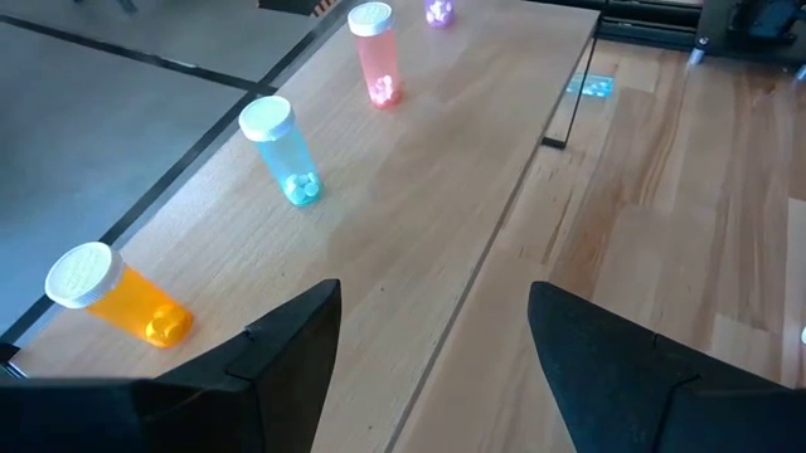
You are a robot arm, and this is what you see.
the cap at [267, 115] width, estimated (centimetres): 3
